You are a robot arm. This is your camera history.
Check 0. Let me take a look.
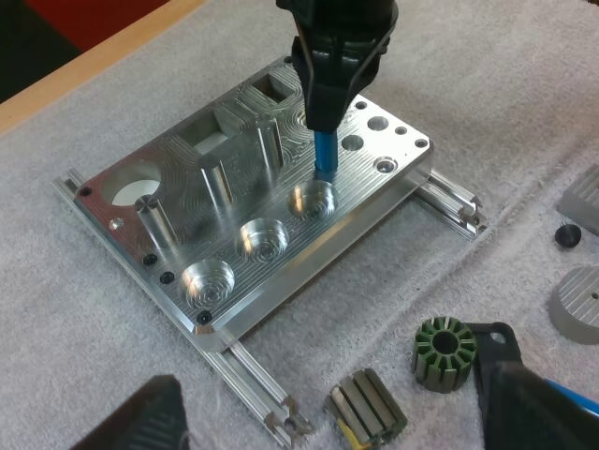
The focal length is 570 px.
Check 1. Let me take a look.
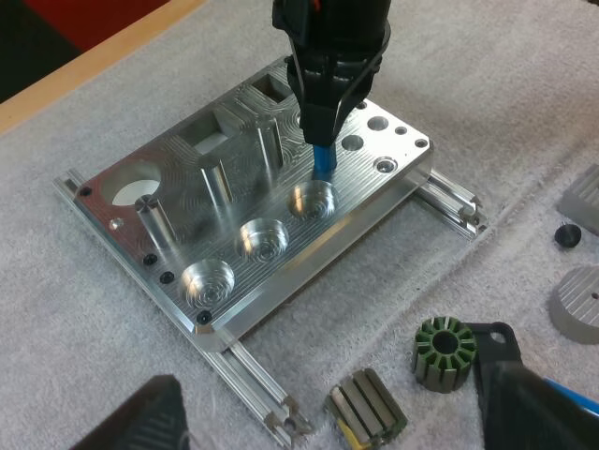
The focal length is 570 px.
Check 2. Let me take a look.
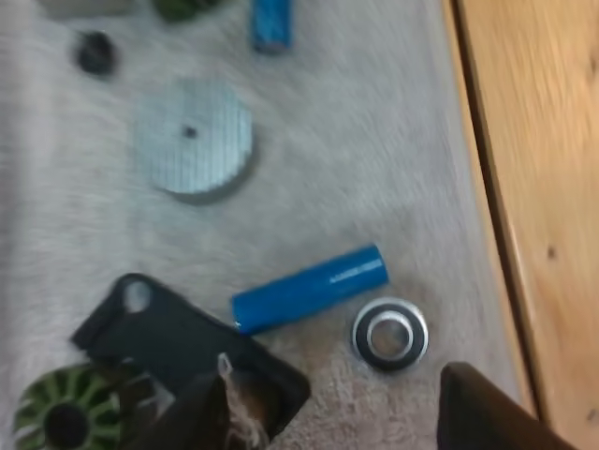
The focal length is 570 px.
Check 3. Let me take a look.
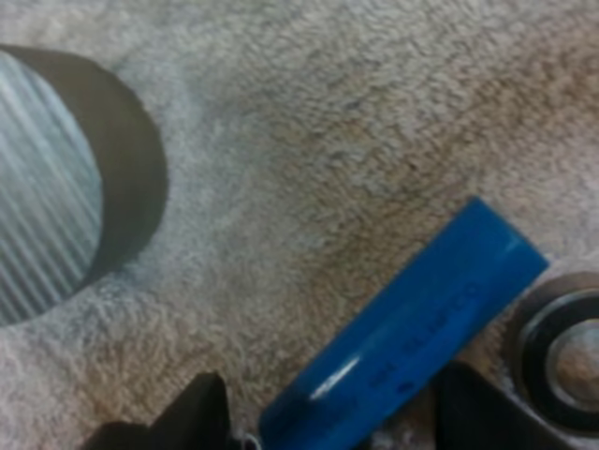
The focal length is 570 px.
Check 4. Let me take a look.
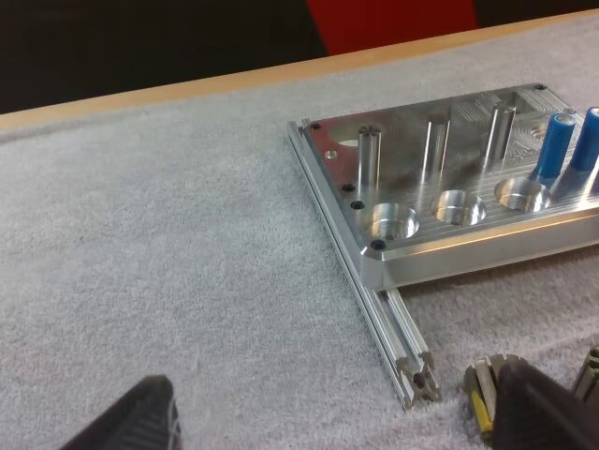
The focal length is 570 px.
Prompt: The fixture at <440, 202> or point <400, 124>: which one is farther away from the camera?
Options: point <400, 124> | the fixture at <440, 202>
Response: point <400, 124>

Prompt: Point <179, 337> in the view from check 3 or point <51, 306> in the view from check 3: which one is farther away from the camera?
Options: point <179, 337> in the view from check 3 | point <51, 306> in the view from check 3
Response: point <179, 337> in the view from check 3

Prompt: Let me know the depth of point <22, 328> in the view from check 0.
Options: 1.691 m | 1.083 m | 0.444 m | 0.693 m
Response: 0.444 m

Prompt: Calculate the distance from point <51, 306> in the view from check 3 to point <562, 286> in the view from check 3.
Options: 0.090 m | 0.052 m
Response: 0.090 m

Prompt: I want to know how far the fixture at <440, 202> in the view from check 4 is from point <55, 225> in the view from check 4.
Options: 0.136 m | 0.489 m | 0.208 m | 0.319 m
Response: 0.319 m

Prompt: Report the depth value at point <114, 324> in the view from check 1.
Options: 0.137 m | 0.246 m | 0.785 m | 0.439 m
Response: 0.439 m

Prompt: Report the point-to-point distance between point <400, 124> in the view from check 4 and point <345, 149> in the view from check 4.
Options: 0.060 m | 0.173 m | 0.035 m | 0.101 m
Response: 0.060 m

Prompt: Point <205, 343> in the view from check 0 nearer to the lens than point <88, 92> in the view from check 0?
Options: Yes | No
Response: Yes

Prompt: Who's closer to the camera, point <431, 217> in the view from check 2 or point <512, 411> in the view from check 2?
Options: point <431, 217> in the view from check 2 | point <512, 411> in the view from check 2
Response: point <512, 411> in the view from check 2

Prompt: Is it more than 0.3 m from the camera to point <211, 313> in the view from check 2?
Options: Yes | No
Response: No

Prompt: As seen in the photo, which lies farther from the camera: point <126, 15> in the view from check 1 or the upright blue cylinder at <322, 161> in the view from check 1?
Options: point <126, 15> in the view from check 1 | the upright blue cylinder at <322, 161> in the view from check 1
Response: point <126, 15> in the view from check 1

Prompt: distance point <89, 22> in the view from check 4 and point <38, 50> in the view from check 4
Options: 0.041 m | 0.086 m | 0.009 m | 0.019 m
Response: 0.086 m

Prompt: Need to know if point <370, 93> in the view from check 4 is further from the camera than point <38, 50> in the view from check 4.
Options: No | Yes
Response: No

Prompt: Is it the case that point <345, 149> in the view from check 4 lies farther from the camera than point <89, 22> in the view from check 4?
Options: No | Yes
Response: No

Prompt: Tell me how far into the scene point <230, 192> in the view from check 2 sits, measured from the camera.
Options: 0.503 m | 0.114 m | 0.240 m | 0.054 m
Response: 0.240 m

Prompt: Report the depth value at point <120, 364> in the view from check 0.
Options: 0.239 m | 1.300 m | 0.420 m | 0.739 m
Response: 0.420 m

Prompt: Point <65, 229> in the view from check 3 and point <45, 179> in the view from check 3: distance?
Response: 0.008 m

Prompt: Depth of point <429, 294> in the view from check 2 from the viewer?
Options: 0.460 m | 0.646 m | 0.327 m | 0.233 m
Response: 0.233 m

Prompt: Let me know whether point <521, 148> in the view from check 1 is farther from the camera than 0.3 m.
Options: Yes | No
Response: Yes

